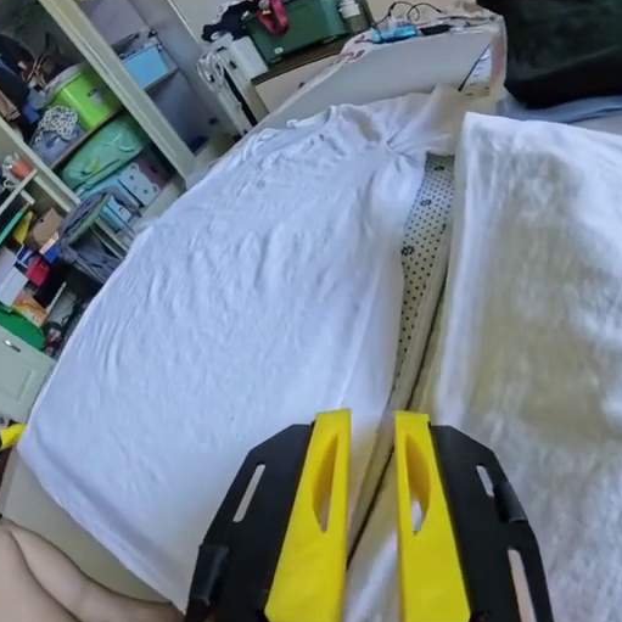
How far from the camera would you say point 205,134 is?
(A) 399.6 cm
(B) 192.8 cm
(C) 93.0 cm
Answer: A
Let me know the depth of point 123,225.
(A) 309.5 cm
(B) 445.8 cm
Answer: A
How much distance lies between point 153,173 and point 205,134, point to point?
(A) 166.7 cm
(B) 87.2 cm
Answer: B
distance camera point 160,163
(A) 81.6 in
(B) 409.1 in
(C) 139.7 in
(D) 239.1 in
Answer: C
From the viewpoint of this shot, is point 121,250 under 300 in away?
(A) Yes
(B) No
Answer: A
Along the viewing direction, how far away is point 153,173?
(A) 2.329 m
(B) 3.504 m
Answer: B
